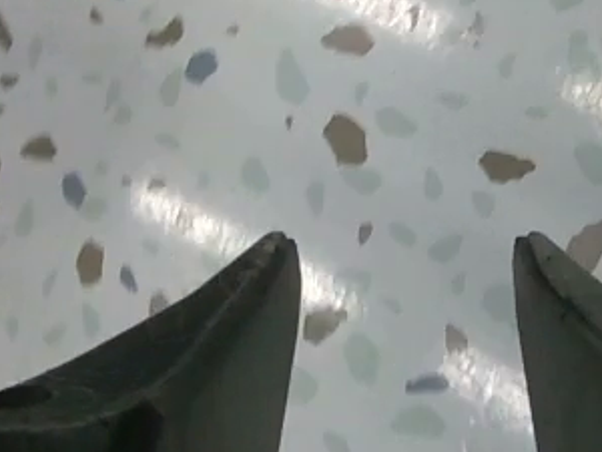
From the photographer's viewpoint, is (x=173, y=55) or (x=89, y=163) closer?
(x=173, y=55)

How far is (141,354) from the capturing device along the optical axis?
92 millimetres

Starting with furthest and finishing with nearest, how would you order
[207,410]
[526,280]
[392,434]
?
[392,434]
[526,280]
[207,410]

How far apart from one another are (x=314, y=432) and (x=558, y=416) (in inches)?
8.67

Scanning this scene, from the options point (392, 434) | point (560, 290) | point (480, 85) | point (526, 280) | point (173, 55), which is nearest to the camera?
point (560, 290)

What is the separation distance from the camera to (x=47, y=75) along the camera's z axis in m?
0.36

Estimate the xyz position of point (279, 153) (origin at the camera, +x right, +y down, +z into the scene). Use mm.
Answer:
(-8, -29, 313)

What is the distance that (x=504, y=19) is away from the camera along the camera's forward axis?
0.884 feet

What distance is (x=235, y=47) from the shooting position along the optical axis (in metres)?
0.32

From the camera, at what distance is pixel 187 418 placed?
0.08 metres

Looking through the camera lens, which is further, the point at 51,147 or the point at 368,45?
the point at 51,147

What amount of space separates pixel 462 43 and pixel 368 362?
124 millimetres

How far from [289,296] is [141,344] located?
0.04m

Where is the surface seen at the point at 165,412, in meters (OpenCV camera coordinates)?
(-0.012, 0.016, 0.074)

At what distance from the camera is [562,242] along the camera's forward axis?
267mm

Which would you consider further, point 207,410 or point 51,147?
point 51,147

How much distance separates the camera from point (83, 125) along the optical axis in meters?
0.35

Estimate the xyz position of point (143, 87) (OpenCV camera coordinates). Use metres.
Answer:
(-0.065, -0.059, 0.339)

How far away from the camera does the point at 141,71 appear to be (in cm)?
33.9

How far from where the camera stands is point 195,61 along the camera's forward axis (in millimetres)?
327

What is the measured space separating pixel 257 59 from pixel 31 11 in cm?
11.8

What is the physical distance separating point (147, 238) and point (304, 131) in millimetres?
84

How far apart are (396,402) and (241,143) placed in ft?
0.38
